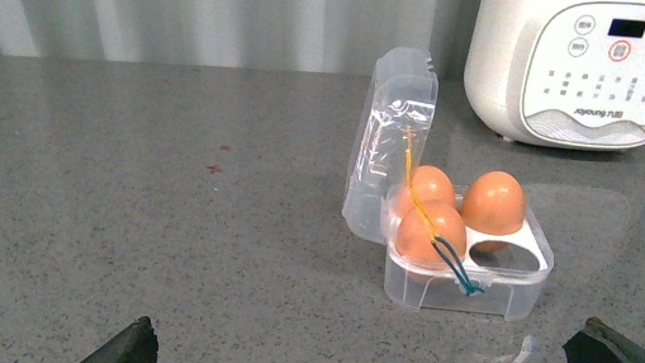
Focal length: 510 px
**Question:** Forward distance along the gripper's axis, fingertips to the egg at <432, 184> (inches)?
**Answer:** Approx. 8.9in.

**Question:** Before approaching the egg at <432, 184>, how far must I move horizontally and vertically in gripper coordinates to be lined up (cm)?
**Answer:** The gripper should go 6.8cm to the right and 7.1cm down.

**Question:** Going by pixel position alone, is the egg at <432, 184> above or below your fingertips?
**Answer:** In the photo, the egg at <432, 184> is above the fingertips.

